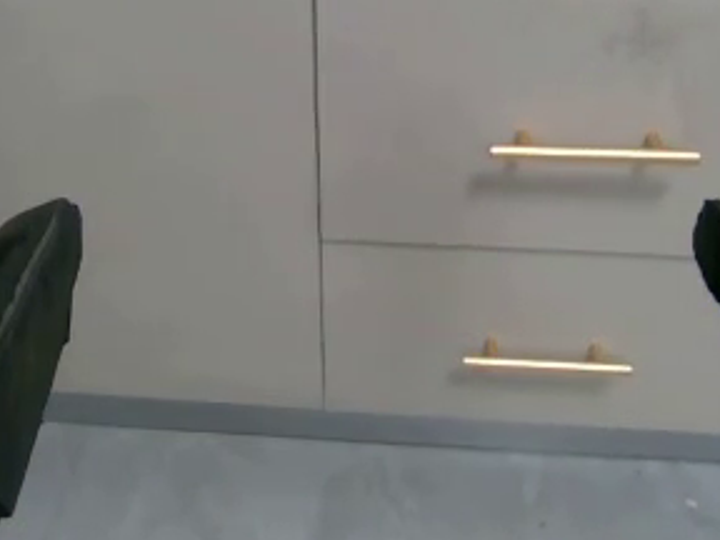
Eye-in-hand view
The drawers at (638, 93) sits 58 centimeters from the camera.
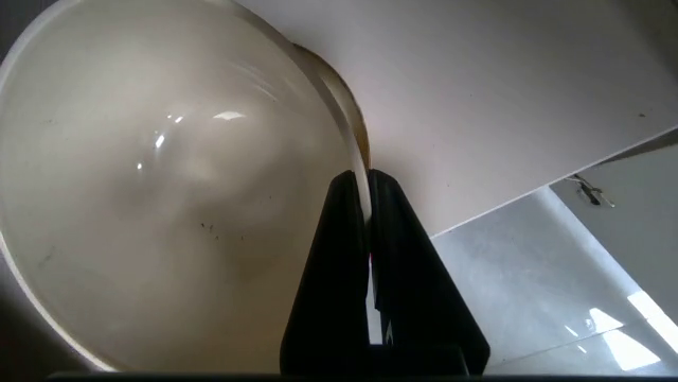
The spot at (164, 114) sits 17 centimeters from the camera.
